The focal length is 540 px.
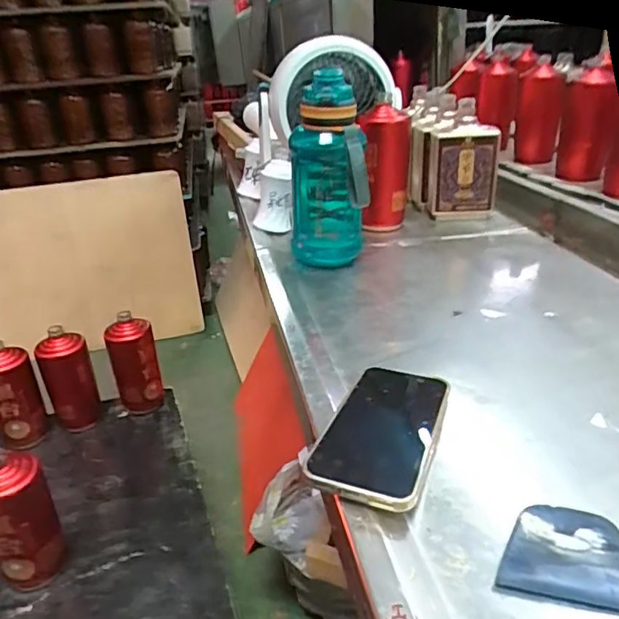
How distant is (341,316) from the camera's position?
23.36 inches

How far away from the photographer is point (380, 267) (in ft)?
2.429

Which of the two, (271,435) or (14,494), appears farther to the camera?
(271,435)

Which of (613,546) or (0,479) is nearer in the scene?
(613,546)

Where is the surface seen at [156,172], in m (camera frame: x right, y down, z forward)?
(-0.468, -0.419, 1.671)

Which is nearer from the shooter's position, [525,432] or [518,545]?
[518,545]

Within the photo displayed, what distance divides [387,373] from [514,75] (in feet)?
3.173

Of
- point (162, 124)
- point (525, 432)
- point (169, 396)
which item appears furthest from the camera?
point (162, 124)

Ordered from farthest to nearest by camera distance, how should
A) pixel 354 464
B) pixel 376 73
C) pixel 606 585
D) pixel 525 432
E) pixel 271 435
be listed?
pixel 271 435 → pixel 376 73 → pixel 525 432 → pixel 354 464 → pixel 606 585

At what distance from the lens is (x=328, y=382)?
0.470 m

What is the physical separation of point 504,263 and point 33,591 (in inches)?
29.03

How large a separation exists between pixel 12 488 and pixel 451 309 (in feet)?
1.780

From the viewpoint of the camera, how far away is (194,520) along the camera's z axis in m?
0.781

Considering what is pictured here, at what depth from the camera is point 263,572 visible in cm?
104.8

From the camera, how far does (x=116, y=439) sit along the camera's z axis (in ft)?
3.096

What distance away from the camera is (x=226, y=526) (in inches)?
46.01

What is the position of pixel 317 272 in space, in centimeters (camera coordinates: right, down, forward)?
(1.0, -4.7, 70.3)

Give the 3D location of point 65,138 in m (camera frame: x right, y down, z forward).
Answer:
(-0.656, -0.458, 1.462)

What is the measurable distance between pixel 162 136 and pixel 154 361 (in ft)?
2.894

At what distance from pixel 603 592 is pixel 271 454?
1056 millimetres

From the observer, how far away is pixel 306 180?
2.346ft

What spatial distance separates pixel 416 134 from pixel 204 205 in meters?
1.814

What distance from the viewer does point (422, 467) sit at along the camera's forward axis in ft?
1.191
